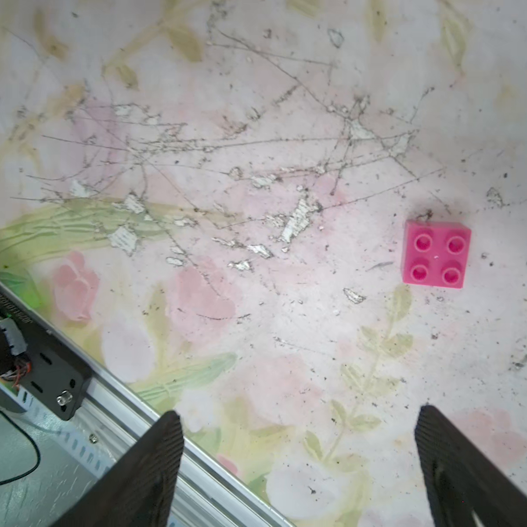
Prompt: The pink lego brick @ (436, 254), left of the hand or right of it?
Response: Right!

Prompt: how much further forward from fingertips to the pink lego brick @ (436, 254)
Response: The pink lego brick @ (436, 254) is 8.4 cm ahead.

